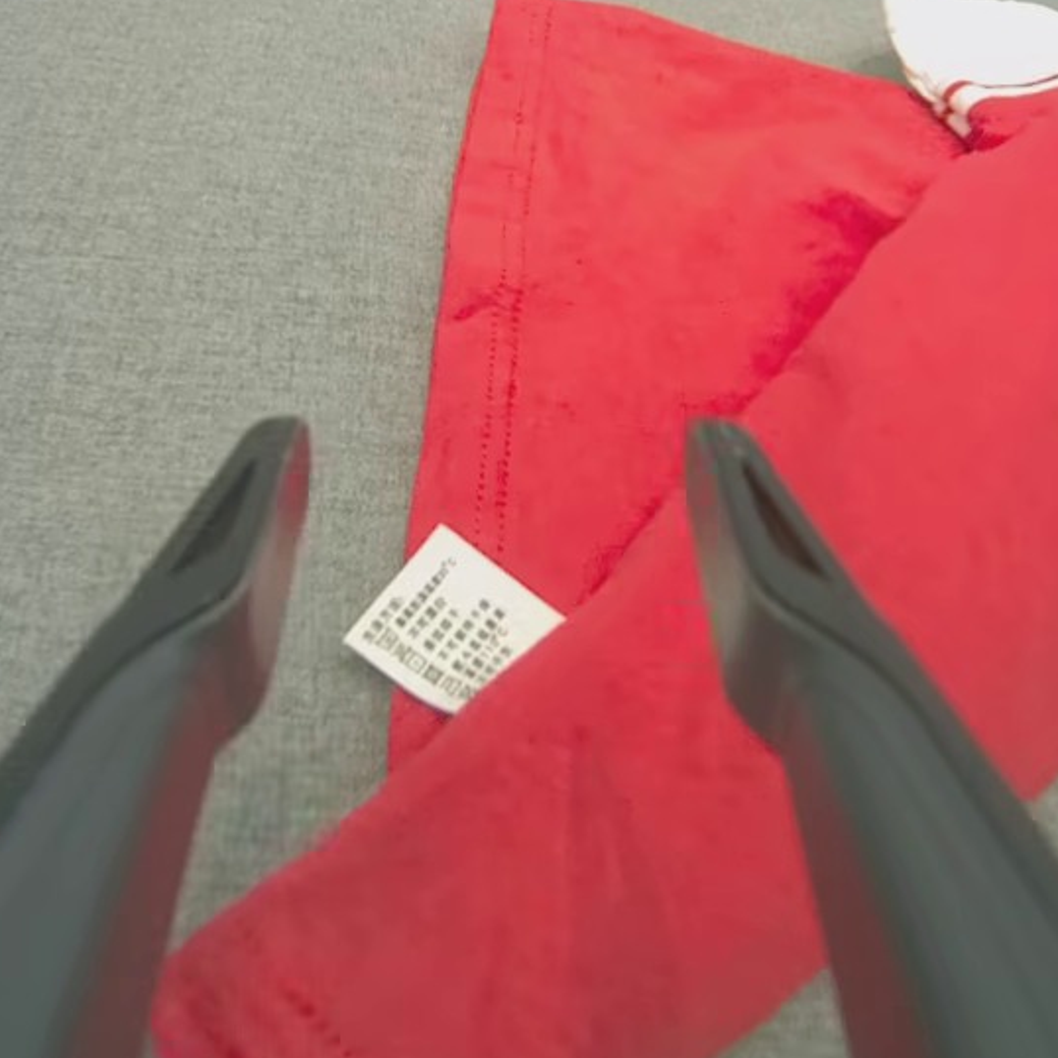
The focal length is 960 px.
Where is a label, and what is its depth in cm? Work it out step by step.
Pixel: (449, 642)
Edge pixels: (403, 688), (502, 568)
Span in the image = sqrt((502 - 403)^2 + (688 - 568)^2) = 156 px
Actual span: about 2.6 cm
Depth = focal length * actual span / span in the image = 960 * 2.6 / 156 = 16.0 cm
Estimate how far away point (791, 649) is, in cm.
7.8
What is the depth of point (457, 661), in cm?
15.5
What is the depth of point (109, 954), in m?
0.062
